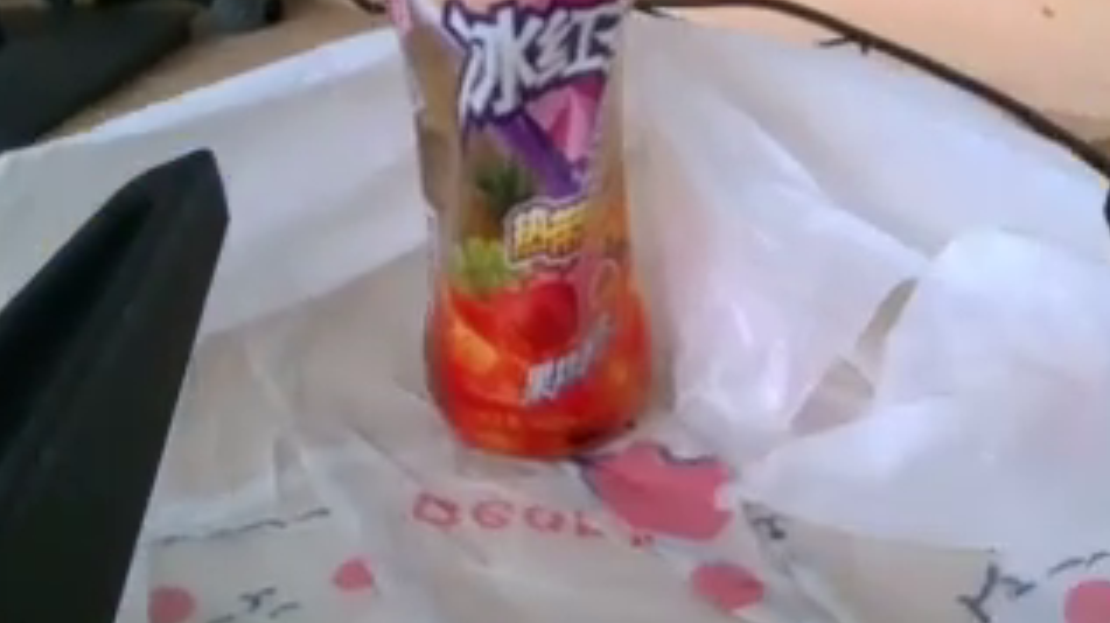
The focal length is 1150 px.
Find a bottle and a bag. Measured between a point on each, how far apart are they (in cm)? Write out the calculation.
Bottle: at (512, 57), depth ≈ 26.2 cm
Bag: at (880, 474), depth ≈ 28.0 cm
Gap across the image ≈ 13.3 cm
Depth gap = 28.0 − 26.2 = 1.8 cm
Distance = √(gap across the image² + depth gap²) = √(13.3² + 1.8²) = 13.4 cm
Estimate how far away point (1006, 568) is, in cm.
24.4
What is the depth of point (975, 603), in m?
0.24
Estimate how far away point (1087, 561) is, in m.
0.22
